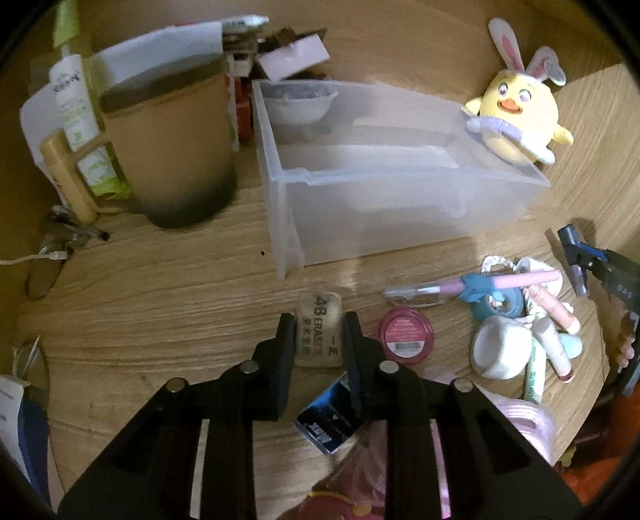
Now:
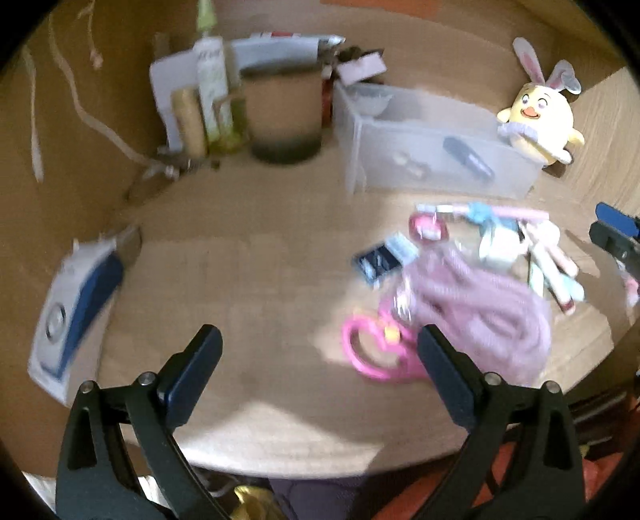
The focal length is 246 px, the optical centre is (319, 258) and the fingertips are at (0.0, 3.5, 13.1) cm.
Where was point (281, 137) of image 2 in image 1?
[169, 193]
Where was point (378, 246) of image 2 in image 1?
[330, 386]
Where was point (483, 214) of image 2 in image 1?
[481, 291]
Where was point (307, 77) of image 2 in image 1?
[193, 90]
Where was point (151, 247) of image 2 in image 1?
[58, 381]
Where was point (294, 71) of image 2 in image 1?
[174, 86]
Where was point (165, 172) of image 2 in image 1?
[50, 257]
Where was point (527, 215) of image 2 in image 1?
[533, 280]
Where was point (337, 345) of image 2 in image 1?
out of view
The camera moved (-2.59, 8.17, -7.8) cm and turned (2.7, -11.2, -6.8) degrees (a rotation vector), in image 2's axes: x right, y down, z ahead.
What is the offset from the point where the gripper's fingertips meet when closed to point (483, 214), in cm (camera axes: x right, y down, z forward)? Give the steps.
In image 1: (481, 291)
Lens distortion: too large to triangulate
Depth ≈ 19.0 cm
Right of the camera ≈ 15.3 cm
Down from the camera ≈ -4.1 cm
Offset = (right, down, depth) − fingertips = (15.3, -4.1, 19.0) − (0.0, 3.5, 13.1) = (15.3, -7.6, 5.9) cm
Between the fingers? no
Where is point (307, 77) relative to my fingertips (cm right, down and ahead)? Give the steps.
In image 1: (193, 90)
Lens distortion: too large to triangulate
Depth ≈ 18.9 cm
Right of the camera ≈ -1.1 cm
Down from the camera ≈ -17.4 cm
Offset = (right, down, depth) − fingertips = (-1.1, -17.4, 18.9) − (0.0, 3.5, 13.1) = (-1.1, -20.9, 5.8) cm
Between the fingers? no
